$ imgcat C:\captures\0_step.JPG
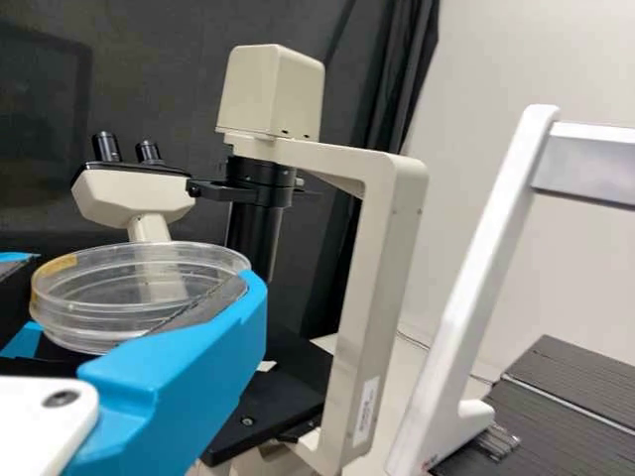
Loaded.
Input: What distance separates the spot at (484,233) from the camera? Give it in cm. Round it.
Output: roughly 32 centimetres
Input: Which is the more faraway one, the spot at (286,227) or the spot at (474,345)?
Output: the spot at (286,227)
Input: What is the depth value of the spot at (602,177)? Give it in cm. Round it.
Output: roughly 29 centimetres
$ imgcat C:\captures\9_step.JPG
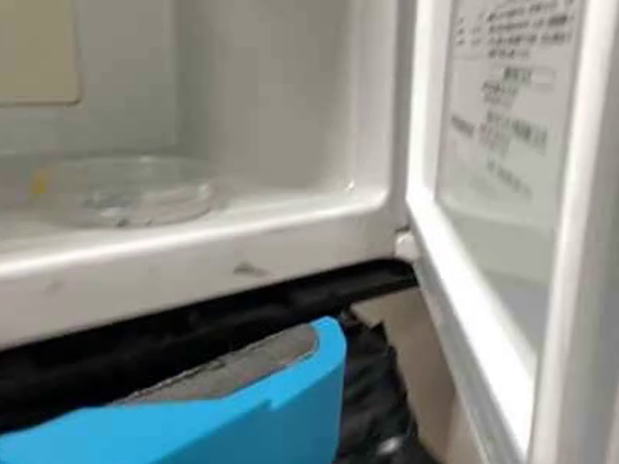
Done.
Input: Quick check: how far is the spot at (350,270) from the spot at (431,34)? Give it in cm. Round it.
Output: roughly 14 centimetres
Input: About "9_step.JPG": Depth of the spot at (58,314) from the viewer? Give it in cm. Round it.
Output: roughly 28 centimetres
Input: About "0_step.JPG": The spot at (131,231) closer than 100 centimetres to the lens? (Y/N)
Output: Y
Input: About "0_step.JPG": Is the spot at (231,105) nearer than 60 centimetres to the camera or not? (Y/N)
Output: Y
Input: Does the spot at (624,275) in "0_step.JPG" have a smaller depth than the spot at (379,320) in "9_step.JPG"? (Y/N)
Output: N
